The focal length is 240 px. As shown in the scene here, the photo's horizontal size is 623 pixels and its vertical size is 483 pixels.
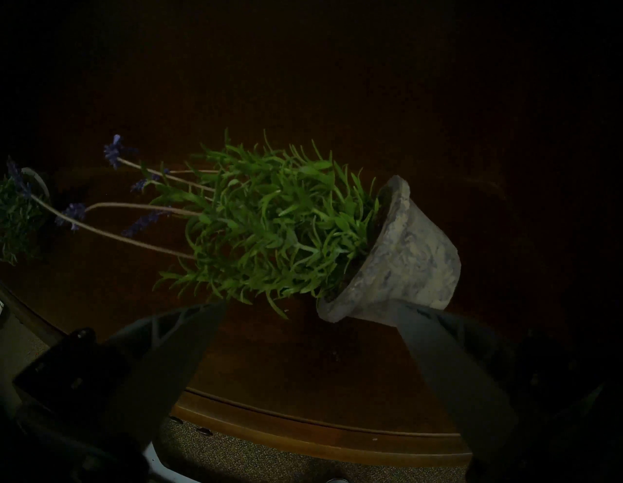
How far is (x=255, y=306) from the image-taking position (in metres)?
0.183

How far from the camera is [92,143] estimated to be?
36.2cm

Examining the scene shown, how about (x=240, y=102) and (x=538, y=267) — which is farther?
(x=240, y=102)

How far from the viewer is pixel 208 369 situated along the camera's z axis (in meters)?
0.152

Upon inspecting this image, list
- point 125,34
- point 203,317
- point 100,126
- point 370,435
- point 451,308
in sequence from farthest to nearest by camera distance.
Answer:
point 100,126 → point 125,34 → point 451,308 → point 370,435 → point 203,317

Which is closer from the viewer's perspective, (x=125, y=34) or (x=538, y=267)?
(x=538, y=267)

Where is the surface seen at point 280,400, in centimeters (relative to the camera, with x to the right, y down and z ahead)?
(-1.7, 9.9, 13.7)

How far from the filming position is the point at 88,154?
0.382 m

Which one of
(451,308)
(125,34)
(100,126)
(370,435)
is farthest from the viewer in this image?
(100,126)

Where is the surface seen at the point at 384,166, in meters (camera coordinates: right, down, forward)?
(0.101, -0.096, 0.303)

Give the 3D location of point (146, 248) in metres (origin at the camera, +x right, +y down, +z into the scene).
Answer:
(-0.170, 0.009, 0.236)

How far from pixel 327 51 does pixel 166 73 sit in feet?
0.676

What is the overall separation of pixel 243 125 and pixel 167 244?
0.179 m

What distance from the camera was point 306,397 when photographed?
13.7cm

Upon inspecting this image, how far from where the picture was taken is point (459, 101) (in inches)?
9.05

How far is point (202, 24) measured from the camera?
0.216 metres

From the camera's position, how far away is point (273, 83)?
0.843ft

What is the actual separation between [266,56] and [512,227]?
1.069 ft

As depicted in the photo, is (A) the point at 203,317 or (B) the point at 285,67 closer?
(A) the point at 203,317

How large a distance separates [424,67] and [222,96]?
0.772 feet

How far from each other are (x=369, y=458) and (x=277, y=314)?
4.39 inches

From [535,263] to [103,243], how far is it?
0.463m

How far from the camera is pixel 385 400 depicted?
0.435 ft
